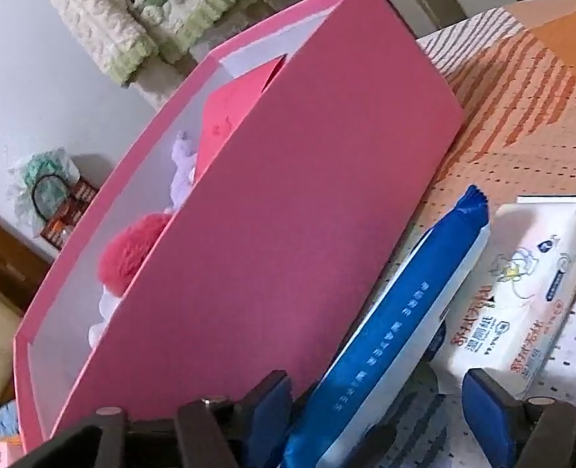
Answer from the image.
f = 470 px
### In this image, is point (265, 58) over 200 millimetres away from the camera?
yes

### Depth reading at the pink box seen at (290, 230)?
216 millimetres

### Which is closer: point (216, 193), point (350, 192)?
point (216, 193)

